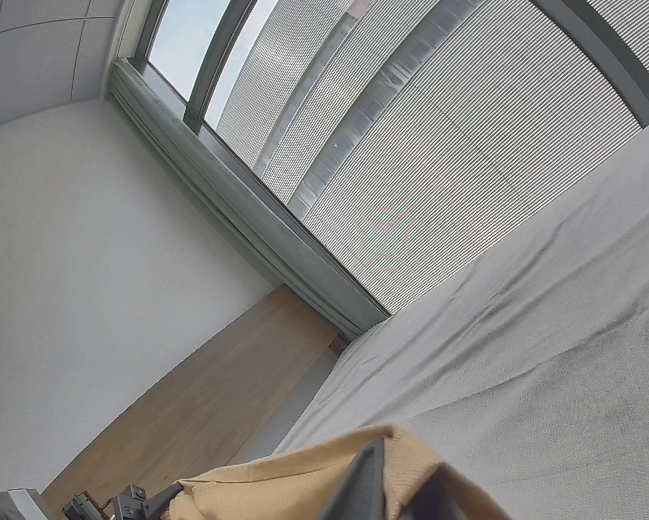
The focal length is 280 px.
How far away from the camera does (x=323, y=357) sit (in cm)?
130.7

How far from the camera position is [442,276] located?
3.720ft

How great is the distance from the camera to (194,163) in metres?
1.457

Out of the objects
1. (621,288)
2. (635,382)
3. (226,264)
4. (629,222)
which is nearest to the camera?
(635,382)

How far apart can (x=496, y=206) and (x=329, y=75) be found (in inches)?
34.67

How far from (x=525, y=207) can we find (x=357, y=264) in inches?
31.71

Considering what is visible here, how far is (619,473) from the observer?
0.089 meters

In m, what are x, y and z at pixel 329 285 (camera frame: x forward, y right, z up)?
(1.333, 0.020, -0.119)

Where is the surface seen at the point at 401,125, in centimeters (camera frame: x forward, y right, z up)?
(102.6, 28.2, 53.3)

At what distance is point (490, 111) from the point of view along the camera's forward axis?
826mm

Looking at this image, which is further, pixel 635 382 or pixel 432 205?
pixel 432 205

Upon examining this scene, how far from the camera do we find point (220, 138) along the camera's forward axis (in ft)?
5.289

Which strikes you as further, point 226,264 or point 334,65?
point 226,264

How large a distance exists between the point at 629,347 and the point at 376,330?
1061 mm

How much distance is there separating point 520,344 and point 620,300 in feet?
0.508

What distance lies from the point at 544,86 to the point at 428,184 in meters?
0.570

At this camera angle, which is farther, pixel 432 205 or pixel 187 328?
pixel 187 328

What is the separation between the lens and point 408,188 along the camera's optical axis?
1101mm

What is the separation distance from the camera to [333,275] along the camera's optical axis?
1.320 m

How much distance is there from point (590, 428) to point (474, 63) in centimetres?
111.3

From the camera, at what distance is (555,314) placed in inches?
11.99

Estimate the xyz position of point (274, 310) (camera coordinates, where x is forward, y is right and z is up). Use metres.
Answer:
(1.362, -0.249, -0.238)

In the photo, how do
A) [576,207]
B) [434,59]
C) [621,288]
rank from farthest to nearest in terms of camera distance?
[434,59]
[576,207]
[621,288]
